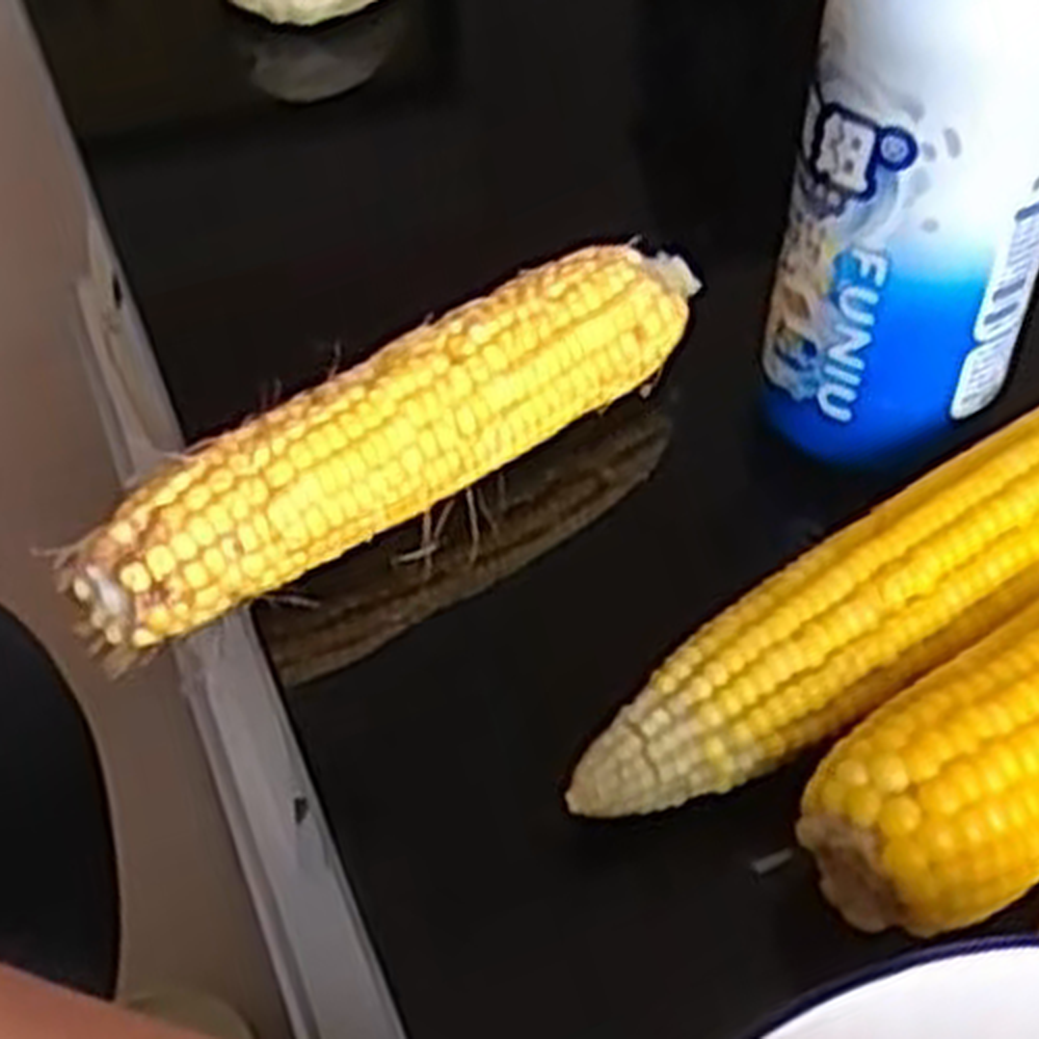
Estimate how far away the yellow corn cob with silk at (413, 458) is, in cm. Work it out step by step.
Endpoints: (74, 607), (692, 276)
Actual size ≈ 18.8 cm
Size in pixels = sqrt((692 - 74)^2 + (607 - 276)^2) = 701 px
Focal length ≈ 1600 px
Distance from the camera = focal length * actual size / size in pixels = 1600 * 18.8 / 701 = 42.9 cm
